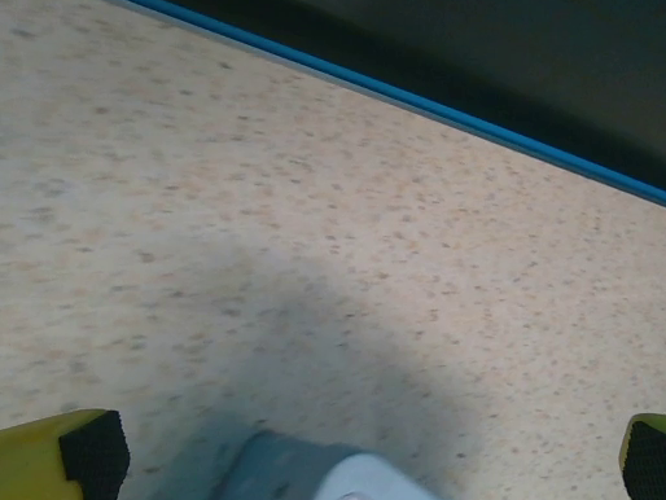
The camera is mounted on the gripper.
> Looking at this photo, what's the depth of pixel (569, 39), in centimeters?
25.0 centimeters
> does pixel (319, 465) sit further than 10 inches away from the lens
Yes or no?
no
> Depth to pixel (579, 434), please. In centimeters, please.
29.8 centimeters
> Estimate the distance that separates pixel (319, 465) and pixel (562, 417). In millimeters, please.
204 millimeters
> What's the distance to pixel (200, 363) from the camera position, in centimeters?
20.4 centimeters
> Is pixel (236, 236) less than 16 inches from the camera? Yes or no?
yes
